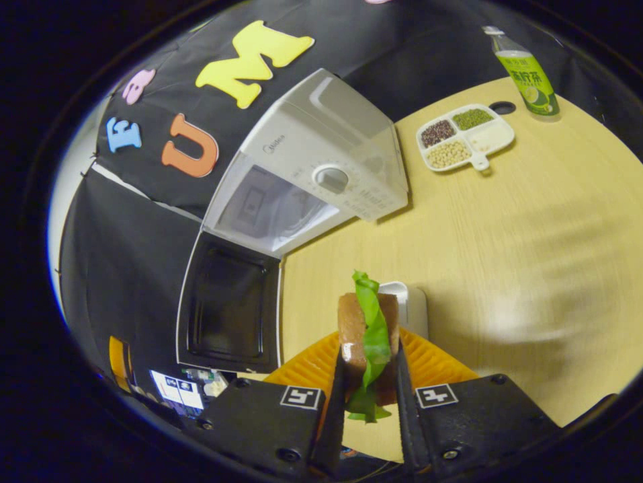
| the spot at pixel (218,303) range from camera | 17.0 inches. |
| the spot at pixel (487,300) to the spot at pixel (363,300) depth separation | 2.3 inches. |
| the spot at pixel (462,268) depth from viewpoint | 8.4 inches. |
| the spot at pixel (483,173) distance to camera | 8.9 inches. |
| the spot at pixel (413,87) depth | 16.2 inches. |
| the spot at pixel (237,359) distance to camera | 15.1 inches. |
